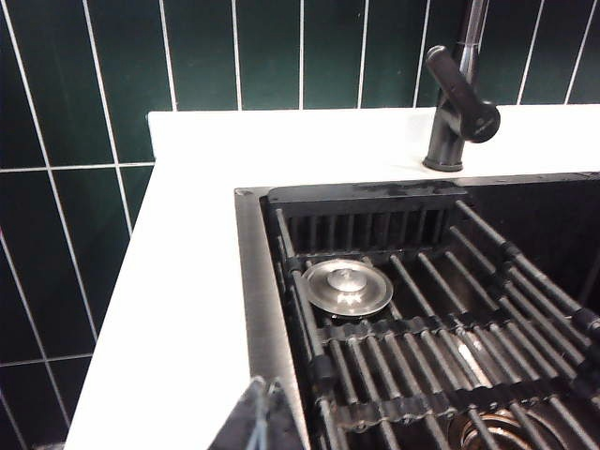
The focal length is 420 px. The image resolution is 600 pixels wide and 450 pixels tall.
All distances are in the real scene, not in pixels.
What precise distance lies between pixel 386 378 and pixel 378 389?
0.010m

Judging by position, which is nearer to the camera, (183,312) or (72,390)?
(183,312)

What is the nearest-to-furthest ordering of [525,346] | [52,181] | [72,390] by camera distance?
1. [525,346]
2. [52,181]
3. [72,390]

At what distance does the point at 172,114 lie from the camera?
1.693 ft

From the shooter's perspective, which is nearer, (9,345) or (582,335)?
(582,335)

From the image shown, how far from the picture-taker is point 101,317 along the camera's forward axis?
63.0 cm

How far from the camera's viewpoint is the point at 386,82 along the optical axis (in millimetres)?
552

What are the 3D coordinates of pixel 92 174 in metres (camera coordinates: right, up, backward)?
(-0.269, 0.064, -0.533)

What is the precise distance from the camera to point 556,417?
304 mm

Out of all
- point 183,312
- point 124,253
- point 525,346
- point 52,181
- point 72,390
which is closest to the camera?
point 183,312

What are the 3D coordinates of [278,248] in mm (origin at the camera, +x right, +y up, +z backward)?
(-26, -20, -380)

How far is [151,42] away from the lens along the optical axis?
0.479 m

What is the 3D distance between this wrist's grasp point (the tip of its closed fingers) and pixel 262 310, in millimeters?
183

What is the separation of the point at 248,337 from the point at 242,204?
18.5 cm

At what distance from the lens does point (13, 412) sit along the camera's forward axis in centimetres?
68.0

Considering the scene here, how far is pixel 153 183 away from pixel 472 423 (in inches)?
15.10

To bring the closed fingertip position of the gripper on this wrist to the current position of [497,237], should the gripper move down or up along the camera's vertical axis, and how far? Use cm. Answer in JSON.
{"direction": "up", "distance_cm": 2.8}

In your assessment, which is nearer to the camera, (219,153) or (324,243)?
(324,243)

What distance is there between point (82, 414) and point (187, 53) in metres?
0.406

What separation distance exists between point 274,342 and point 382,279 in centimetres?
18.3

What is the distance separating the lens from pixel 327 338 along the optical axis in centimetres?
35.2

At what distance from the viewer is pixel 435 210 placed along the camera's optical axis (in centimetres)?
45.6

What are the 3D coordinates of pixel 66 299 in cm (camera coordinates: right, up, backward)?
(-34.2, -10.4, -60.5)

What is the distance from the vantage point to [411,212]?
45.3cm

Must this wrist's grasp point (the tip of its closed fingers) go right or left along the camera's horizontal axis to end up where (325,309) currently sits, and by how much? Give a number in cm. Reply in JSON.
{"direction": "right", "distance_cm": 2.5}

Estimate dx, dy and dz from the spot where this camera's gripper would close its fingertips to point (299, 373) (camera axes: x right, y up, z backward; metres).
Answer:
(0.004, -0.053, -0.168)

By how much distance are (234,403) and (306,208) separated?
24.0 centimetres
